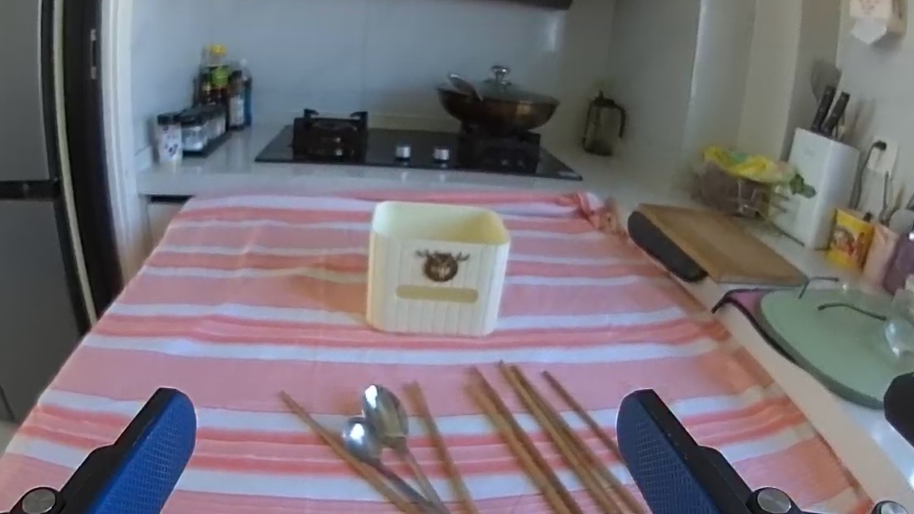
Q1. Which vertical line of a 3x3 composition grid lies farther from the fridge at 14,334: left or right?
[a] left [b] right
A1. [b]

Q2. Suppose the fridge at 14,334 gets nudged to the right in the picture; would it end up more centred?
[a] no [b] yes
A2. [b]

